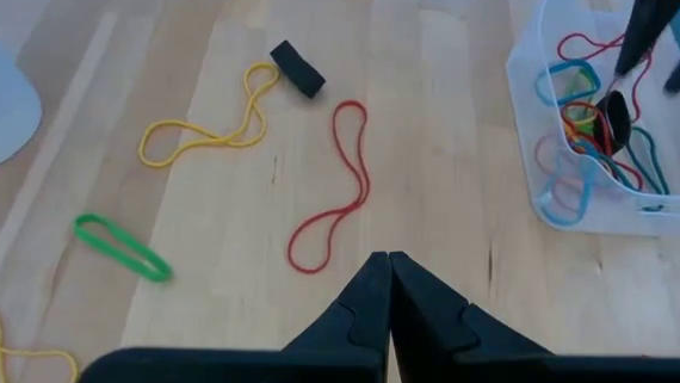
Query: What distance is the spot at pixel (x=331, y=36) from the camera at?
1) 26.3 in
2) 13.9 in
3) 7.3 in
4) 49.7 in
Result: 2)
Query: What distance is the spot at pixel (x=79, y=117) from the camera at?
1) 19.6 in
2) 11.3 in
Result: 2)
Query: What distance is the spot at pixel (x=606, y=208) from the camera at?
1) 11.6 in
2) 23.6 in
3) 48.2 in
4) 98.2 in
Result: 1)
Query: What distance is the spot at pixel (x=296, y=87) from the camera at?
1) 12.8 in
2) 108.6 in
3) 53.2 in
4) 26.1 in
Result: 1)
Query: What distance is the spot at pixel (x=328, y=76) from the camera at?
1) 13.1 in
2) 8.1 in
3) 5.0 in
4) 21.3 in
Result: 1)
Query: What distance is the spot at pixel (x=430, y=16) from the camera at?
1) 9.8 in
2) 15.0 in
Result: 2)
